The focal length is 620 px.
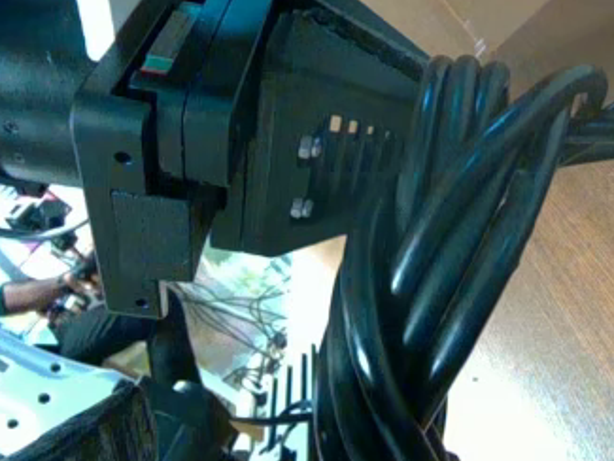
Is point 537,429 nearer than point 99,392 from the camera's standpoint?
Yes

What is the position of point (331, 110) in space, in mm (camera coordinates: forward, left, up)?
(140, -6, 27)

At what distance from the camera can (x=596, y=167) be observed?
0.464 m

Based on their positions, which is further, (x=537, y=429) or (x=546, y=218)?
(x=546, y=218)

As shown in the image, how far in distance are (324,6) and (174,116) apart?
0.184 feet

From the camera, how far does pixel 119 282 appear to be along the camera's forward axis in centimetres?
14.5

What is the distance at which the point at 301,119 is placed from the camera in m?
0.140

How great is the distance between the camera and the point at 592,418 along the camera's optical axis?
0.323m

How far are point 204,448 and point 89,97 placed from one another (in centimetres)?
30.9

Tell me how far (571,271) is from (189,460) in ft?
0.900

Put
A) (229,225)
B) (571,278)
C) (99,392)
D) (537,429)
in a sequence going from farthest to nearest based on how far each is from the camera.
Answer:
(571,278), (99,392), (537,429), (229,225)

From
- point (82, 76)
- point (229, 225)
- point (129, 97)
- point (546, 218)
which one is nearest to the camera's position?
point (129, 97)

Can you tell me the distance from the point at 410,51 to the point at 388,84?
0.063 ft

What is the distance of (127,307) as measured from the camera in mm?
150

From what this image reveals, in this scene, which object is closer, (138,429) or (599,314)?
(138,429)

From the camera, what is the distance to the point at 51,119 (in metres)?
0.143

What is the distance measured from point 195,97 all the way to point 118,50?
21 millimetres

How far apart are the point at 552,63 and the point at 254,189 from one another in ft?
1.963

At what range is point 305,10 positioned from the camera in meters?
0.151

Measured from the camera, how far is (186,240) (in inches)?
5.47

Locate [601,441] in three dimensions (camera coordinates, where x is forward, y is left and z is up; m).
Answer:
(0.309, -0.157, -0.113)

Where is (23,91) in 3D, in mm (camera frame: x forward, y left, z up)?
(143, 60, 30)

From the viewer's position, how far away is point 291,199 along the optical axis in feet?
0.520
